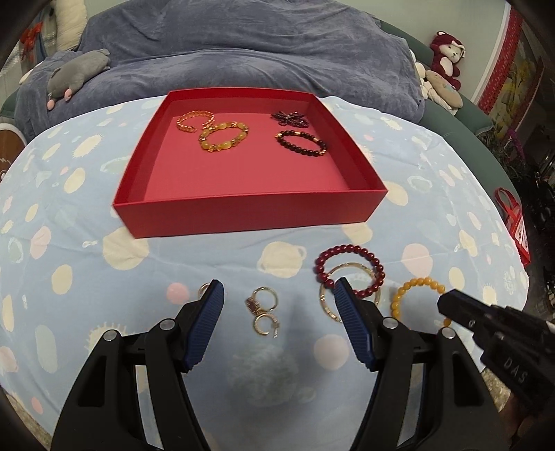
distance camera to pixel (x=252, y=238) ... 19 cm.
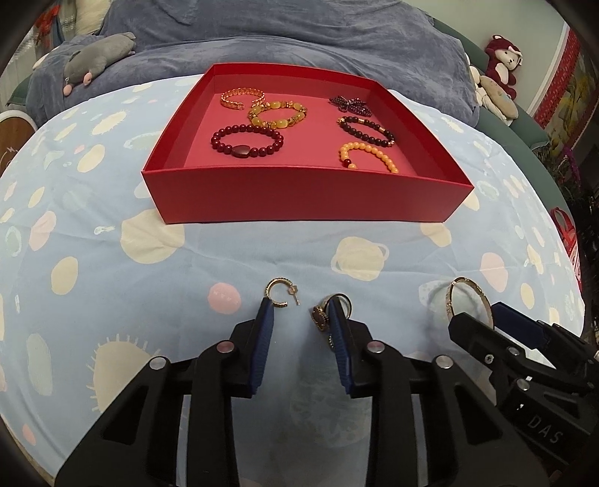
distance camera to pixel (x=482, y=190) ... 25 cm.
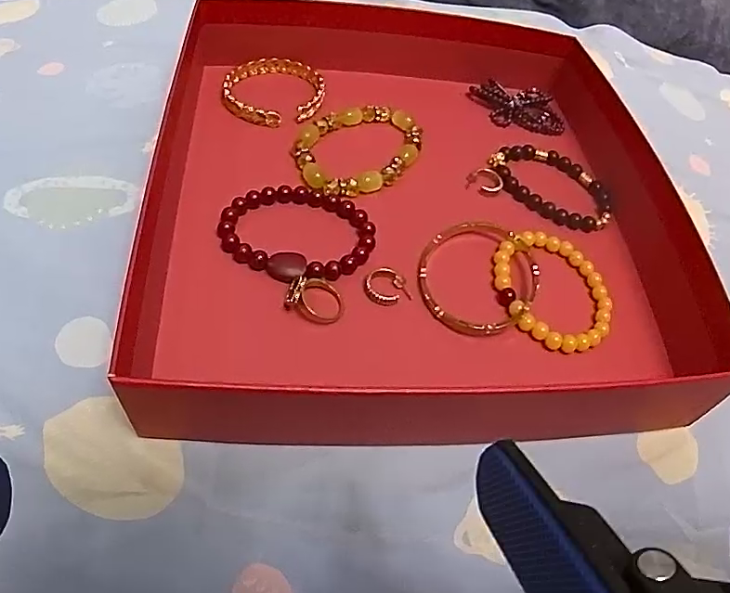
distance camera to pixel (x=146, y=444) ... 19 cm.
